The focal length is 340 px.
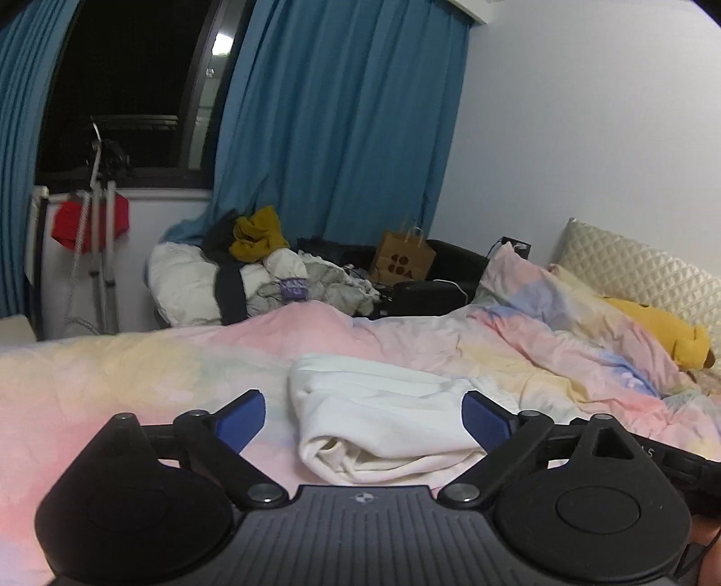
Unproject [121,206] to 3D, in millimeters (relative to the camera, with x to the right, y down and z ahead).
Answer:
(-1215, -507, 1298)

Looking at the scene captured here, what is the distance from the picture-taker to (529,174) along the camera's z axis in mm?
1802

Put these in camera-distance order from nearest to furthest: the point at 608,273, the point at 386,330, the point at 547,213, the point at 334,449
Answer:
the point at 334,449 < the point at 386,330 < the point at 608,273 < the point at 547,213

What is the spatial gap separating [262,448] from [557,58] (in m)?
2.577

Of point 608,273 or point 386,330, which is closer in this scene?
point 386,330

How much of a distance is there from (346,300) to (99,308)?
4.293ft

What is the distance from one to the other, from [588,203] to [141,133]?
250.9 cm

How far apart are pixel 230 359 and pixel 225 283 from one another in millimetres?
684

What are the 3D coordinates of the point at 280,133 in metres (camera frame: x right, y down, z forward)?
(-0.463, -0.964, 1.639)

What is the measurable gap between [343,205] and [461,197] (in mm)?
906

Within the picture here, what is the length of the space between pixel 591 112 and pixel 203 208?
229.8cm

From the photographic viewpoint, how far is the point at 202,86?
141.6 cm

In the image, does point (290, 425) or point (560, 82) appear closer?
point (290, 425)

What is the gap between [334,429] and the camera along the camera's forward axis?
42.9cm

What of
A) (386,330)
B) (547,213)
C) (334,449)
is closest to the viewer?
(334,449)

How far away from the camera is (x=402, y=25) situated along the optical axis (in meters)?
1.705

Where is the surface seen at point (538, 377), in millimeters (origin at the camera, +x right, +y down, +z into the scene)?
(519, 207, 882)

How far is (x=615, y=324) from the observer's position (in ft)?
3.481

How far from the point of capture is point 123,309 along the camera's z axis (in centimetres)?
149.8

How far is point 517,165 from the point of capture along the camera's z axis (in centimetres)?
187.1

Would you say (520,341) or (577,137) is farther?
(577,137)

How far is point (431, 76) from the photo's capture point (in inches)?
79.24

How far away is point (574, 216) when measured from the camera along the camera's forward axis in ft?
5.165
